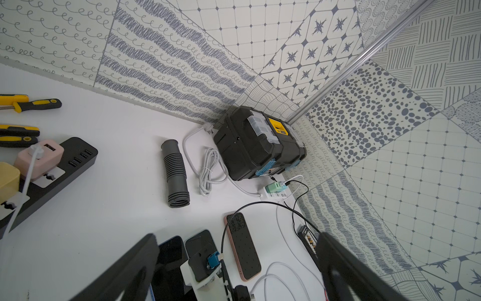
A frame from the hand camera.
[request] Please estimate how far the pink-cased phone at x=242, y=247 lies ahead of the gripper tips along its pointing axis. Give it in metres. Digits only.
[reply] 0.202
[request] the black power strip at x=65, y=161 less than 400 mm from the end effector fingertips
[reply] Yes
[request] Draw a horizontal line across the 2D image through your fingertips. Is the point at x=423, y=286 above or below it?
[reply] Below
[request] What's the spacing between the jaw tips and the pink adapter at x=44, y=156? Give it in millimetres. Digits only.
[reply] 279
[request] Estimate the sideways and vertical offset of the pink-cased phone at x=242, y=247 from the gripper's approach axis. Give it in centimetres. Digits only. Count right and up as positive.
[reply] [1.2, -30.4]
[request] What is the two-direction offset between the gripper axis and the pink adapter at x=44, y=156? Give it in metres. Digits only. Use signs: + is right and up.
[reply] [-0.249, -0.020]
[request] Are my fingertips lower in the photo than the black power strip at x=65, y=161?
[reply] Yes
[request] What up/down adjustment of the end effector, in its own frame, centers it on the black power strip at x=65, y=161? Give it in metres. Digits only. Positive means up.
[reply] -0.050
